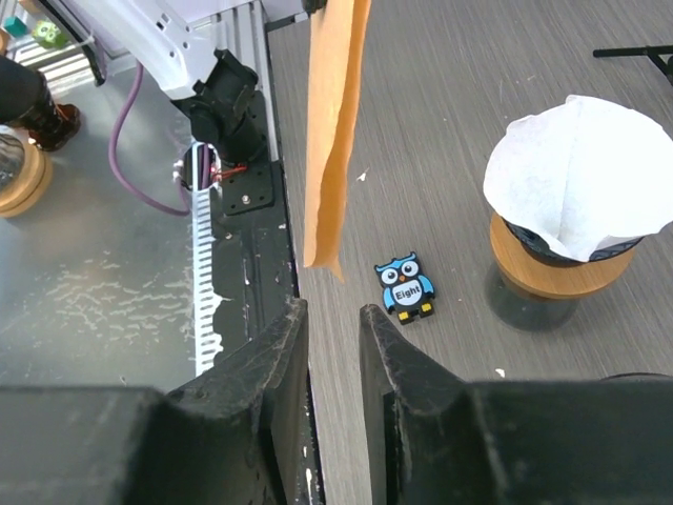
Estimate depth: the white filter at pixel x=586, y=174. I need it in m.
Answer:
It's roughly 0.275m from the lens.
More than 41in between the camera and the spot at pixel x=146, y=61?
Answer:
Nope.
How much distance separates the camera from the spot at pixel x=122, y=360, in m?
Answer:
The spot at pixel x=122, y=360 sits about 0.548m away.
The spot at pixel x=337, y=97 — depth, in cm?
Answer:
Depth: 9.7cm.
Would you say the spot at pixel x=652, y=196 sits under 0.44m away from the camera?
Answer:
Yep.
